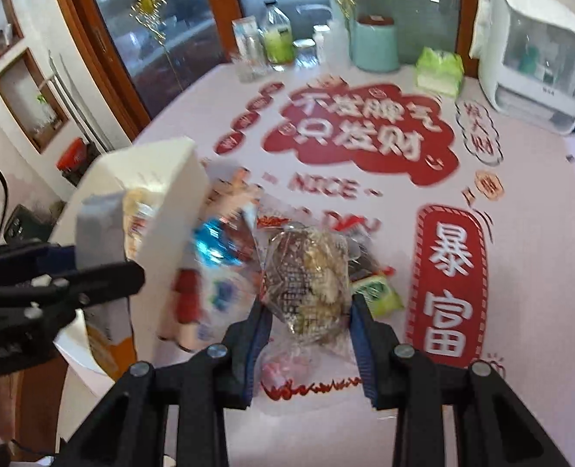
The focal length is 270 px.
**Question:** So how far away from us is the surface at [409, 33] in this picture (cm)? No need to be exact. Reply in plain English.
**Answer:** Somewhere near 49 cm.

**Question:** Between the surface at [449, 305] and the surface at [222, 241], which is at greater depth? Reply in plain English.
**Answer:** The farther one is the surface at [222, 241].

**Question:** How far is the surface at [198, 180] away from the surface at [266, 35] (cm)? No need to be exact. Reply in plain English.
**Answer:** About 46 cm, straight-line.

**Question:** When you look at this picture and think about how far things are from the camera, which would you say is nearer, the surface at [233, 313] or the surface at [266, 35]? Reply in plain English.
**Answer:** Pretty sure it's the surface at [233, 313].

